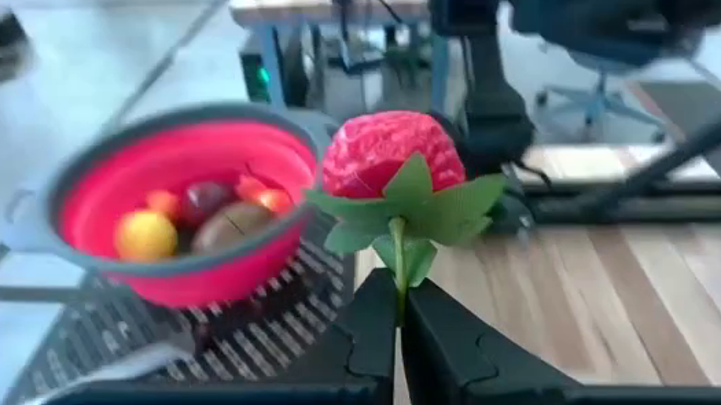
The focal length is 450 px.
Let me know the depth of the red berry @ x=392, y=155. 9.8 cm
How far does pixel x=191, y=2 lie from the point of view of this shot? 435.0 cm
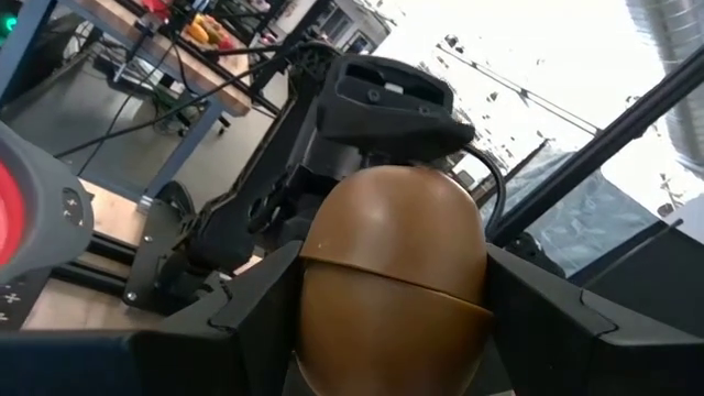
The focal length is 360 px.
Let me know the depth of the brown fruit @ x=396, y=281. 8.0 cm
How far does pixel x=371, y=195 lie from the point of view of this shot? 8.9 cm
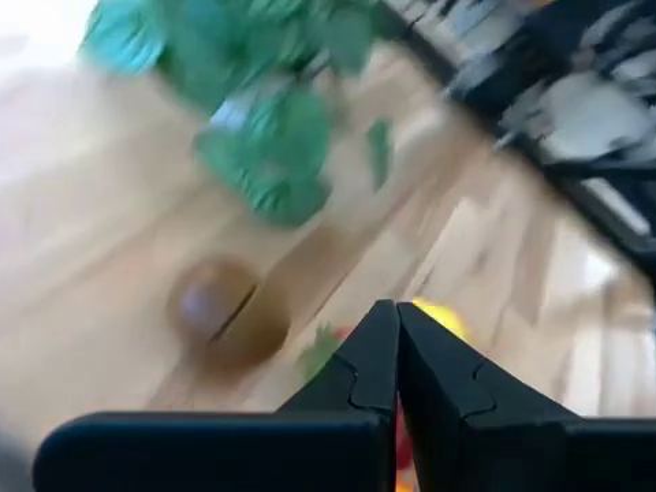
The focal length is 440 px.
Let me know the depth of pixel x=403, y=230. 41.4 cm
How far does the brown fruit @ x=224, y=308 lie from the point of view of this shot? 22.8 cm
